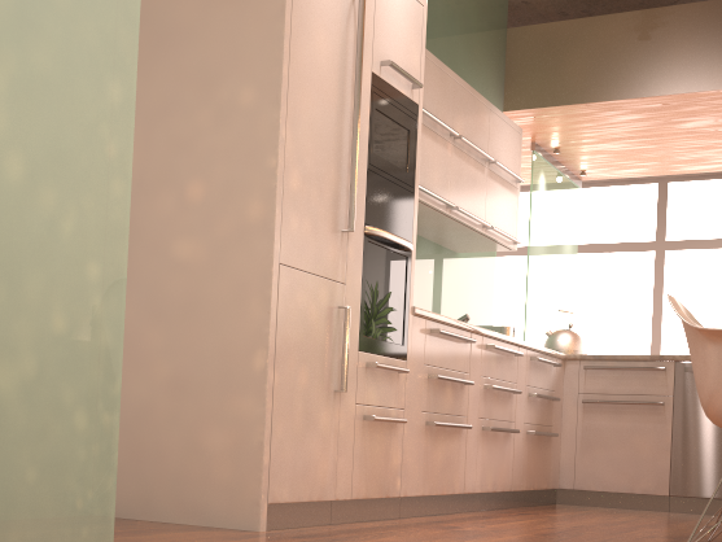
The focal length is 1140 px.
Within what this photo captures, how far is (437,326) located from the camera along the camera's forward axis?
16.8 ft

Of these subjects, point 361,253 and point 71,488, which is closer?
point 71,488

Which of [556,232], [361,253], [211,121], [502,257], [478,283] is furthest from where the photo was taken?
[502,257]

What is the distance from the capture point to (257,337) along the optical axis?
3.82 m

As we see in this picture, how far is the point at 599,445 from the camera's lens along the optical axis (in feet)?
22.2

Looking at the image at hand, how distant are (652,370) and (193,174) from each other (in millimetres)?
3584

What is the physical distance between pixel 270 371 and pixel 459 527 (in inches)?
45.5

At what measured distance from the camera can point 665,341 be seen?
11.8 metres

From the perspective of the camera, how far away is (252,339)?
3.83 metres

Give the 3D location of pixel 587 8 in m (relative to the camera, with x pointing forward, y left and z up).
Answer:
(8.39, -1.56, 1.79)

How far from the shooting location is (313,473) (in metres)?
4.05

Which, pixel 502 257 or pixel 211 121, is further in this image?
pixel 502 257

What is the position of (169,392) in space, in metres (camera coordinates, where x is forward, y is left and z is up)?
(3.94, 0.67, -0.42)

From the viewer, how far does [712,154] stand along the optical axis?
908cm

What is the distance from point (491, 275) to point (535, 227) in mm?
1162

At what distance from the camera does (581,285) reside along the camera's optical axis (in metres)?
12.2

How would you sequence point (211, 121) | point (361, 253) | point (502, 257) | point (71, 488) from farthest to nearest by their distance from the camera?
point (502, 257) > point (361, 253) > point (211, 121) > point (71, 488)

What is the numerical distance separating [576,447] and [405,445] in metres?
2.33

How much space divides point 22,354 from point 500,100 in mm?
6850

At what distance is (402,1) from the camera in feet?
15.9

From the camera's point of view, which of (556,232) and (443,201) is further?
(556,232)

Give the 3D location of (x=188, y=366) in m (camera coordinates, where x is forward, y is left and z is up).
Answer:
(3.92, 0.60, -0.33)

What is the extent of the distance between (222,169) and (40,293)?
2.45 meters
